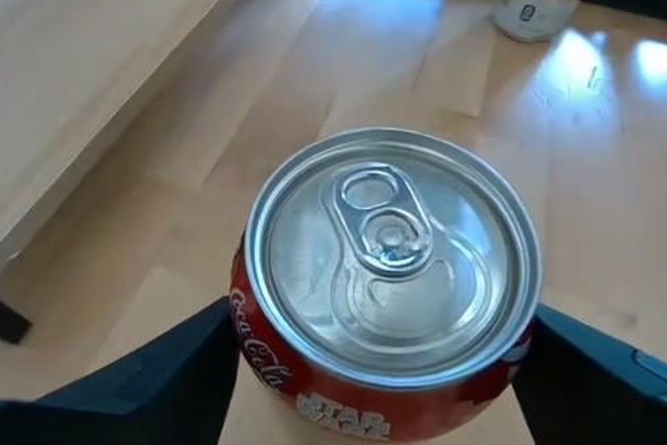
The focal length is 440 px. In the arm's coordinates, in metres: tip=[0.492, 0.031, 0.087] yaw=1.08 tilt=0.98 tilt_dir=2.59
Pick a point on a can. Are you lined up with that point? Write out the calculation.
Can: pixel (387, 282)
Going straight down, the gripper lands at: (360, 314)
Gap right in the picture: about 0.000 m
Gap up in the picture: about -0.008 m, ignoring height (the point only appears above the landing spot because of the viewpoint)
Picture right, in the arm's axes = (cos(yaw), sin(yaw)) = (cos(1.08), sin(1.08)) = (0.471, 0.882)
Picture up, in the arm's axes = (-sin(yaw), cos(yaw)) = (-0.882, 0.471)
Move = gap right * picture right + gap up * picture up = 0.000 * (0.471, 0.882) + (-0.008) * (-0.882, 0.471) = (0.007, -0.004) m
Target = tip + move = (0.492, 0.031) + (0.007, -0.004) = (0.499, 0.027) m
Length of the move = sqrt(0.007^2 + (-0.004)^2) = 0.008 m
Lined up (within 0.02 m)? 0.008 < 0.02, so yes
